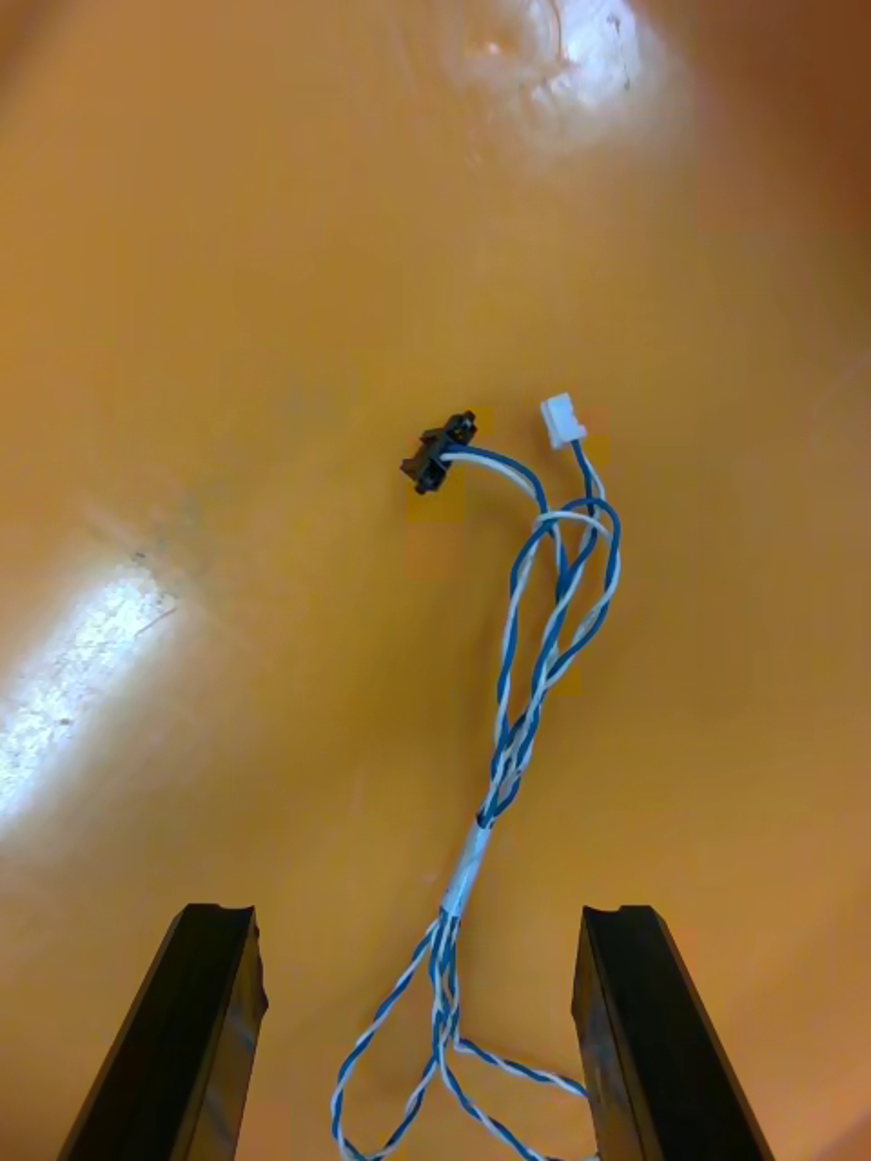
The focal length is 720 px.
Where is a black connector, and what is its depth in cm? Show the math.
Position in the image: (427, 468)
Edges: (414, 483), (464, 411)
Size in the image = sqrt((464 - 414)**2 + (483 - 411)**2) = 88 px
True size ~ 1.4 cm
Depth = focal length * true size / size in the image = 720 * 1.4 / 88 = 11.5 cm
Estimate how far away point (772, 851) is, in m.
0.146
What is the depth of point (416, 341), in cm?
11.9
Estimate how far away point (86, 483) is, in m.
0.124
